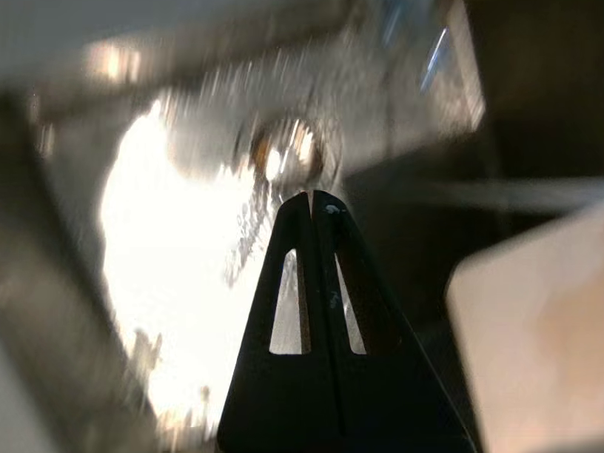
[request] Tell me the distance from the viewpoint to pixel [75, 300].
[reply] about 39.1 centimetres
[request] How far does pixel [551, 422] lie from the point of view of this shot?
[reply] about 37.3 centimetres
[request] Okay, pixel [25, 80] versus pixel [345, 83]: which one's closer to the camera?
[reply] pixel [25, 80]
[request] So how far away from us is pixel [210, 290] in this picture?
[reply] about 49.5 centimetres
[request] How far is pixel [420, 166] from where the picture was taken?
[reply] about 55.2 centimetres
